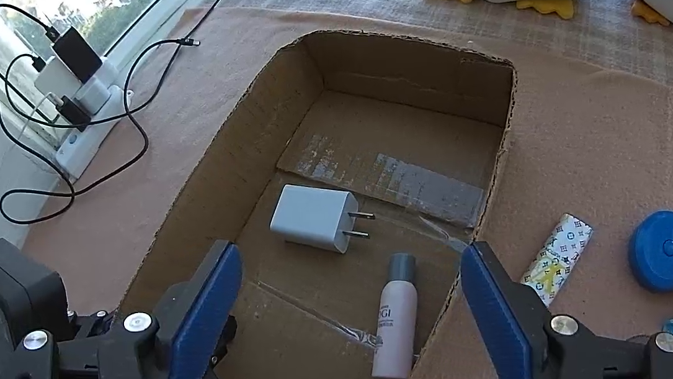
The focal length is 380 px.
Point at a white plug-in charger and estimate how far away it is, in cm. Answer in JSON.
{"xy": [314, 227], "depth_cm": 22.5}
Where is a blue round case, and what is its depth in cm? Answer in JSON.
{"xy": [665, 250], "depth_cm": 16.0}
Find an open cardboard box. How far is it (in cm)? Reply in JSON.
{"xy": [200, 193], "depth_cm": 23.4}
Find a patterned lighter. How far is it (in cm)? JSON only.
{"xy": [559, 264], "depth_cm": 18.4}
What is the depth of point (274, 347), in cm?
21.0
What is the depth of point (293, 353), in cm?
20.5
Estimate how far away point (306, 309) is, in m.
0.220
